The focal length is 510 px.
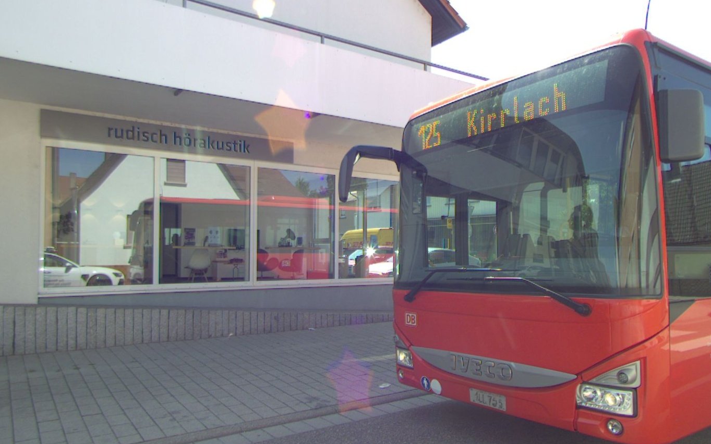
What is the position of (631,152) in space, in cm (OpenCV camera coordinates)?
(184, -45, 352)

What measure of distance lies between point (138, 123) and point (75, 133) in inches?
38.3

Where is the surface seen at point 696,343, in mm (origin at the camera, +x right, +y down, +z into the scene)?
(2311, 799, 3555)

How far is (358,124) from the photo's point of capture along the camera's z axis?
9.21 m

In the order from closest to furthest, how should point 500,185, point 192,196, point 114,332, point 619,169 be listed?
point 619,169, point 500,185, point 114,332, point 192,196

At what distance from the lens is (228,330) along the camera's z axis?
8.40 metres

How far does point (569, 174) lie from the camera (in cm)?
373

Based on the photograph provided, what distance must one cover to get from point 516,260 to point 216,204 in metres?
11.4

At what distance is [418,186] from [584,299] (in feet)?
7.25

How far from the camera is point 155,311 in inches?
304

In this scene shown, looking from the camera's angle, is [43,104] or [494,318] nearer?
[494,318]

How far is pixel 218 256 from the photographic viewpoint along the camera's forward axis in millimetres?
14010

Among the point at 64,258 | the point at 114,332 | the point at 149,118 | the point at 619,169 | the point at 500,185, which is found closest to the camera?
the point at 619,169

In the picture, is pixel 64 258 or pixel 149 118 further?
pixel 64 258

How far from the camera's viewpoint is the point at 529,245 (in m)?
4.46

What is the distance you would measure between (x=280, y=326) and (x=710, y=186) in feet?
22.1

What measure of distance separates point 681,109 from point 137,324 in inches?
280

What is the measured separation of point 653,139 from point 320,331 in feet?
21.1

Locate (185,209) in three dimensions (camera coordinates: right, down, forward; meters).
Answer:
(-4.58, -0.32, 13.66)

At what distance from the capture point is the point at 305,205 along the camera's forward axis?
15.7 meters

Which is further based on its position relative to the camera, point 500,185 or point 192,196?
point 192,196

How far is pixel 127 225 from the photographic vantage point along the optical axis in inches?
502

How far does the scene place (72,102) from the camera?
25.5 ft
